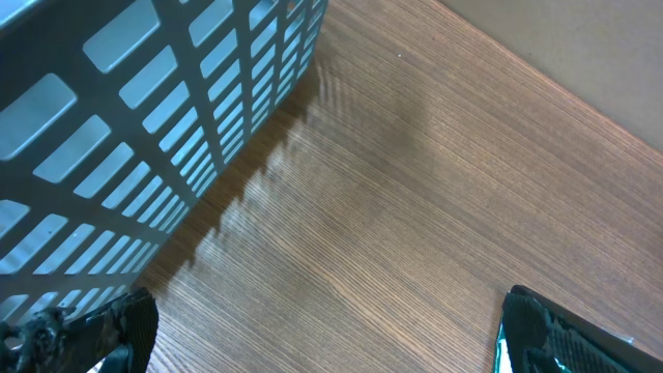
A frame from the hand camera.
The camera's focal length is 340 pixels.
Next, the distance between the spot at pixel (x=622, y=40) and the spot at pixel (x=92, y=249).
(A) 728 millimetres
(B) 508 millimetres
B
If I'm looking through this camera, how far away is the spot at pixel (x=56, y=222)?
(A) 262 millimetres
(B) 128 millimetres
B
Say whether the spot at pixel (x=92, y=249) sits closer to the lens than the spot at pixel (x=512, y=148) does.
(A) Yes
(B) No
A
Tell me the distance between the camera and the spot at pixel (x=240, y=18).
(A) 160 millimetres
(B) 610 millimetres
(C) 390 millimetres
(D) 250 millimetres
A
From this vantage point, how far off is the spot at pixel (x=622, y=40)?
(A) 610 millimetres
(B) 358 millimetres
B
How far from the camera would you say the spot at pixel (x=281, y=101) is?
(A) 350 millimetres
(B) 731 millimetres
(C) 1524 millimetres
A
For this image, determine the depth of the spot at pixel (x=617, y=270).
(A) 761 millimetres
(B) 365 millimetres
B
